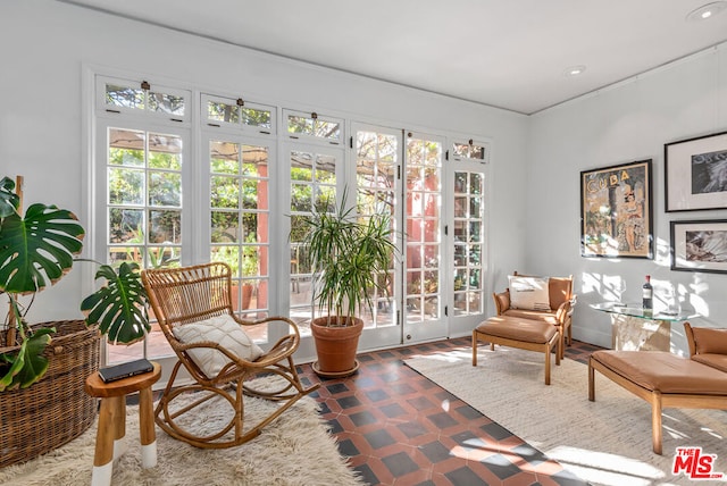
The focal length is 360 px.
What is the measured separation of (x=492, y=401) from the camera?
270cm

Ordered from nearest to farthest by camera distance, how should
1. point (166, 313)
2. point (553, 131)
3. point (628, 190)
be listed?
1. point (166, 313)
2. point (628, 190)
3. point (553, 131)

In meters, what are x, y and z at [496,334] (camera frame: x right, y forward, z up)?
(1.21, 3.25, -0.83)

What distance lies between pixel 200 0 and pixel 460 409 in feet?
11.5

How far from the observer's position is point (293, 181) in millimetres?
3461

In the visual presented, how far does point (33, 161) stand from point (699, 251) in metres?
5.50

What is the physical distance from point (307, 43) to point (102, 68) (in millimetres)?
1614

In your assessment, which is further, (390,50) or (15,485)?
(390,50)

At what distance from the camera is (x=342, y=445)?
2.15 metres

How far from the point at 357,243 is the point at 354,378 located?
1191 millimetres

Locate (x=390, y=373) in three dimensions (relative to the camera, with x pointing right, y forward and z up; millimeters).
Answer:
(243, 3254, -1185)

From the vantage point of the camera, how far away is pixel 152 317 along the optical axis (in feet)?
10.1

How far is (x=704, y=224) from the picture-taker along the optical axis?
3207 millimetres

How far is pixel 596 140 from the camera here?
412 cm

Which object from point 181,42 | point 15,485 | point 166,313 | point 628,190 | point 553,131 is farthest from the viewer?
point 553,131

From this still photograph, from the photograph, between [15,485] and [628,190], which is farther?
[628,190]

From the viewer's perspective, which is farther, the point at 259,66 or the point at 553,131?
the point at 553,131

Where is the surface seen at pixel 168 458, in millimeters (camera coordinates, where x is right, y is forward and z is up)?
(-1092, 2002, -1206)

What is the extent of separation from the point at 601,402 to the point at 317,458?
2.14 m

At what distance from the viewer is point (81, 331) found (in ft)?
7.77

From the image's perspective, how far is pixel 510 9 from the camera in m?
2.68

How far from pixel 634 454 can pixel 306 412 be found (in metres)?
1.99

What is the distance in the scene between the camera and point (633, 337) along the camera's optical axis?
3.35 metres
